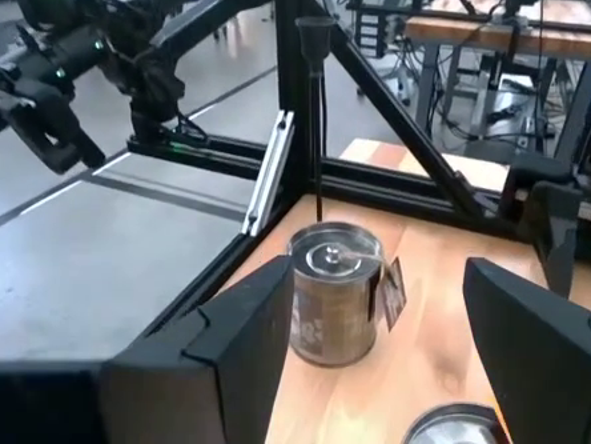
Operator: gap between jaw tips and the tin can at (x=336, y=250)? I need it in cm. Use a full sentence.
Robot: The separation between the fingertips and the tin can at (x=336, y=250) measures 22.0 centimetres.
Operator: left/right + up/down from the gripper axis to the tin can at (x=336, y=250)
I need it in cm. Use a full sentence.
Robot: The alignment correction needed for the tin can at (x=336, y=250) in the end effector's frame is 1.7 centimetres left and 9.4 centimetres down.
